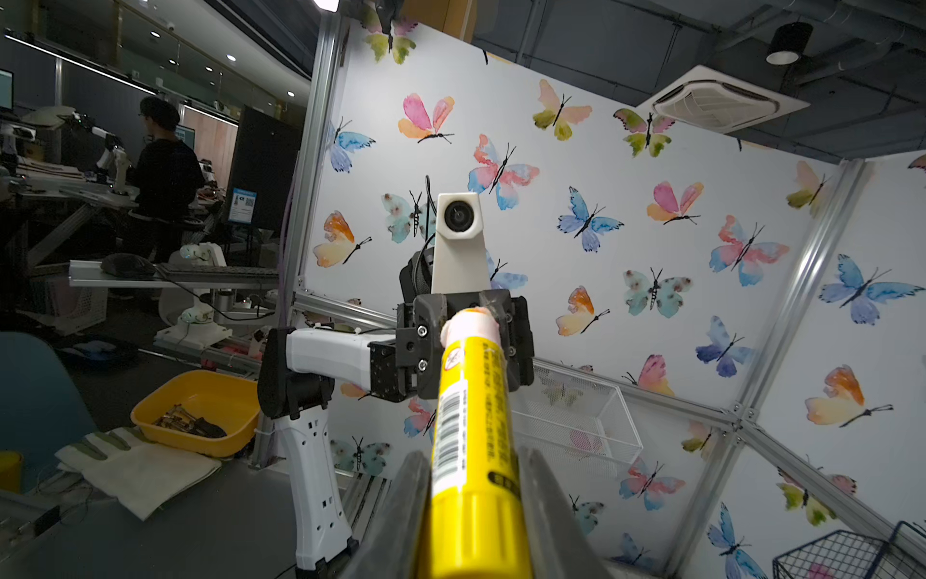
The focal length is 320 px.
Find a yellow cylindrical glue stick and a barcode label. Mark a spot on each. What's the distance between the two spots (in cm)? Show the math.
Yellow cylindrical glue stick: at (474, 527), depth ~ 6.3 cm
Barcode label: at (448, 467), depth ~ 7.5 cm
Difference across the image ~ 0.7 cm
Depth difference = 7.5 - 6.3 = 1.2 cm
Total distance = sqrt(difference across the image**2 + depth difference**2) = sqrt(0.7**2 + 1.2**2) = 1.4 cm
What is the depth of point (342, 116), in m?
0.617
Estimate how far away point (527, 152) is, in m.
0.673
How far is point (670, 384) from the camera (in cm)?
74.4
